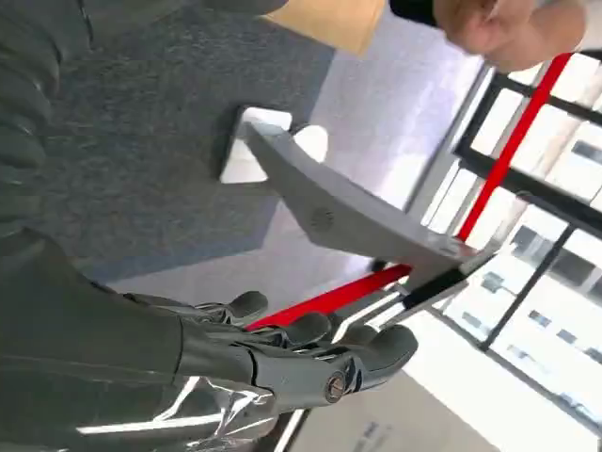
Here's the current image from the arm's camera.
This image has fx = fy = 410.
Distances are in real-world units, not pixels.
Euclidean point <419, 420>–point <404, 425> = 0.4 feet
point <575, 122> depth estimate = 10.0 feet
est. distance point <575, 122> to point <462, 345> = 6.6 feet
